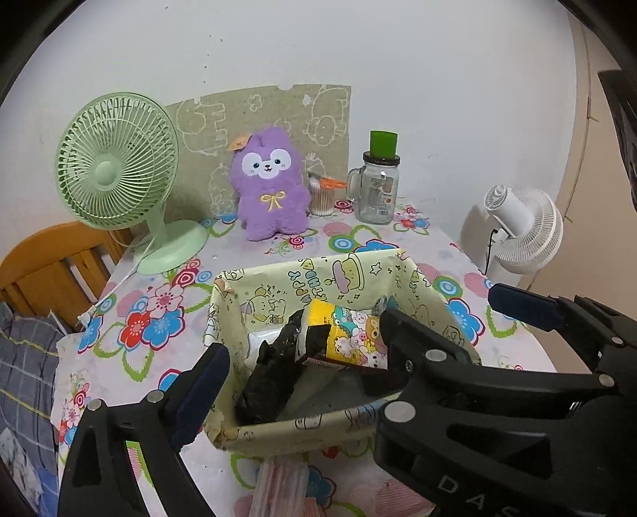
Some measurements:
**Guess how far the spot at pixel (233,273) is from the lens. A rough figure will do. Reply in plain English.**
Around 22 centimeters.

**Please report the distance between the lens and the spot at pixel (239,393). A rough figure will do. Reply in plain English.**
It's roughly 18 centimeters from the lens.

**the spot at pixel (182,301) further from lens than the spot at pixel (251,273)
(yes/no)**
Yes.

**Quick one: depth of the spot at pixel (499,309)? A rough figure will do. Reply in plain English.**
Maybe 13 centimeters.

**If you stretched a string from the spot at pixel (239,393) straight to the spot at pixel (311,471), how long would it be? A rough figure will do. Reply in plain English.**
10 centimeters or so.

**Relative to the camera, is the spot at pixel (311,471) farther off than the spot at pixel (389,174)? (yes/no)**
No.

**If I drew a straight line from the spot at pixel (251,273) to the spot at pixel (389,174), how long would it be? A rough figure will do. Reply in plain English.**
Close to 33 centimeters.

